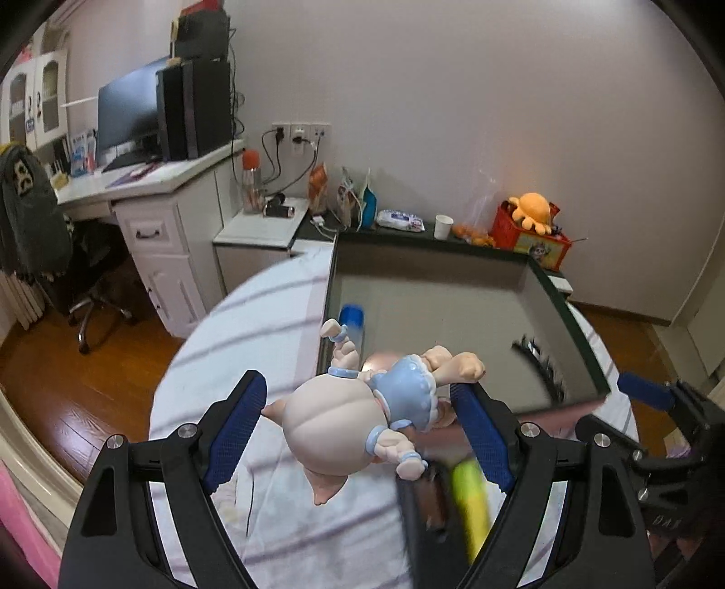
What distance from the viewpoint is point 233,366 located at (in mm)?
241

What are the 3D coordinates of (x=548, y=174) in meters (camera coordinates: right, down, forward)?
(0.881, -0.566, 0.964)

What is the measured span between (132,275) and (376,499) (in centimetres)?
185.0

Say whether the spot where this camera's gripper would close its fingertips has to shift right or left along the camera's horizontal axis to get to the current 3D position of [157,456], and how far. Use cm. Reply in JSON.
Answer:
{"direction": "left", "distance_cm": 5.7}

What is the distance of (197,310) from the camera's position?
3.102 ft

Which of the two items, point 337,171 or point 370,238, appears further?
point 337,171

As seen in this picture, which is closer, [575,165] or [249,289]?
[249,289]

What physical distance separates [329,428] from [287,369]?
0.579 ft

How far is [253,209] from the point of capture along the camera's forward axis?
1.05m

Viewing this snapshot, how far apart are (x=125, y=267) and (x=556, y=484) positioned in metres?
2.11

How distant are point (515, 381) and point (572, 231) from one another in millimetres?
1375

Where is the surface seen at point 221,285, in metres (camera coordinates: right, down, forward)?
(-0.543, -0.053, 1.042)

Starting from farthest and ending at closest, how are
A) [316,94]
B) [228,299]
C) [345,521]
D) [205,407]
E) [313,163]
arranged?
[313,163] → [316,94] → [228,299] → [205,407] → [345,521]

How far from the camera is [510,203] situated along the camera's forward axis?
101.6 cm

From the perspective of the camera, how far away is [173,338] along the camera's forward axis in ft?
3.54

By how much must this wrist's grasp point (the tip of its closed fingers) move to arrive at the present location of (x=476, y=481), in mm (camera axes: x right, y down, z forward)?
(92, 104, 33)

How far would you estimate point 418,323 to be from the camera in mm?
305

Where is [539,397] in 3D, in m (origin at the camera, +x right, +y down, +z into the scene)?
(0.196, 0.105, 0.236)

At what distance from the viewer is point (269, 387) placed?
0.23 meters

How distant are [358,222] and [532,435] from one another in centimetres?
106.2

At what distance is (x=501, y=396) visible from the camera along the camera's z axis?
0.785 feet

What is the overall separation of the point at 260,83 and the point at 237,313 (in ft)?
3.57

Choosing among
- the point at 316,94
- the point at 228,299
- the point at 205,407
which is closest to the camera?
the point at 205,407

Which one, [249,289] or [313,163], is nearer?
[249,289]

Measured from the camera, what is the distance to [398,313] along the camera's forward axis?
314 mm

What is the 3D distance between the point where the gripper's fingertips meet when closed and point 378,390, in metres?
0.03

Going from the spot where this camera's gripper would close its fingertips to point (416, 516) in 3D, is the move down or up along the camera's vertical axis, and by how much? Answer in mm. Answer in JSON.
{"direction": "down", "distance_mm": 121}
